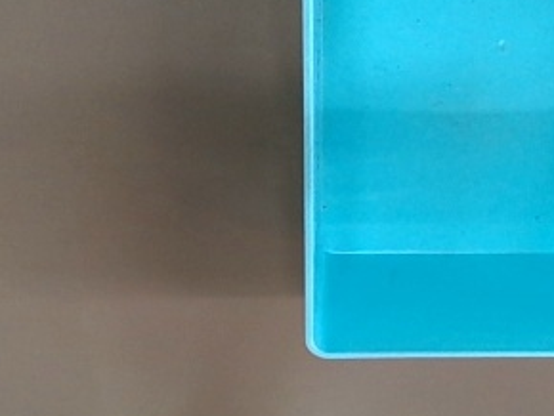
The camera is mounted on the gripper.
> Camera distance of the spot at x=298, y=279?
543 millimetres
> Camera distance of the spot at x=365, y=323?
466 millimetres
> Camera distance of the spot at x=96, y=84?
469 millimetres
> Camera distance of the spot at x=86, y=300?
558 millimetres
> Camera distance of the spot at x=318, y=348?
443 millimetres
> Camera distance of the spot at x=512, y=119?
476 millimetres
